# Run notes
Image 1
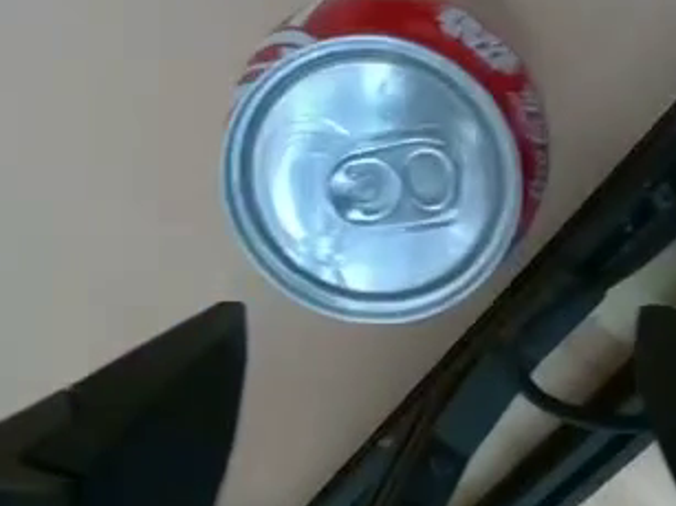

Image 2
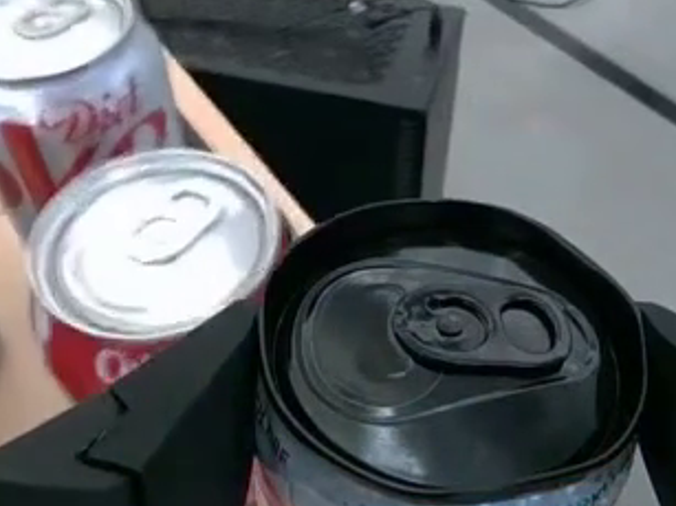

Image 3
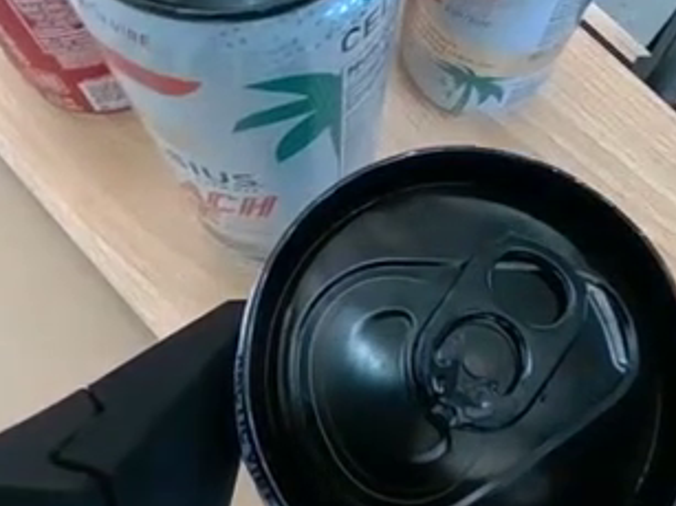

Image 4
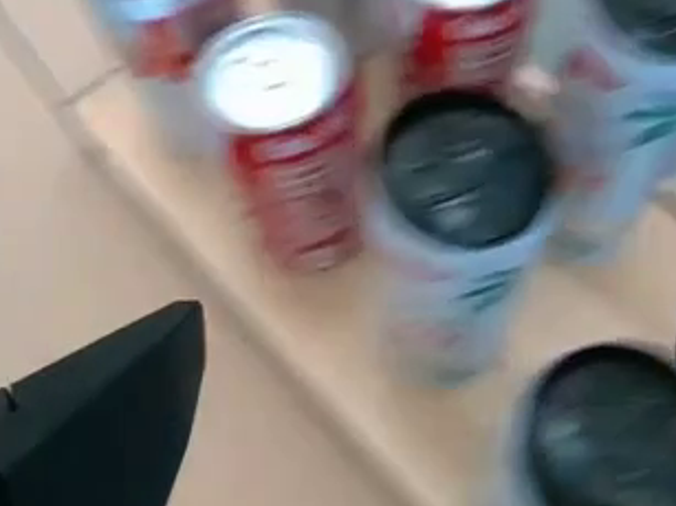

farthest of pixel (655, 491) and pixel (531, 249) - pixel (531, 249)
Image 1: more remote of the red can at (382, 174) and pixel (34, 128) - pixel (34, 128)
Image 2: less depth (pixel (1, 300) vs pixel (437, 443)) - pixel (437, 443)
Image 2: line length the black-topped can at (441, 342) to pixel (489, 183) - 146.2 cm
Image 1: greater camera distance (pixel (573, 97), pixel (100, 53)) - pixel (100, 53)
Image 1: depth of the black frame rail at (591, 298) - 21.5 cm
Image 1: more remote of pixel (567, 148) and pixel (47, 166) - pixel (47, 166)
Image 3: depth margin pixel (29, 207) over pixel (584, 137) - 4.1 cm
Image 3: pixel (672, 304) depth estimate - 8.6 cm
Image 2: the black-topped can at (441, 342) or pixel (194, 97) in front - the black-topped can at (441, 342)
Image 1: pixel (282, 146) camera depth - 13.0 cm
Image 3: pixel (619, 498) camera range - 8.4 cm
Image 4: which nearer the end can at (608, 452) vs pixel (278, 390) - the end can at (608, 452)
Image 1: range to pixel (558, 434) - 26.8 cm
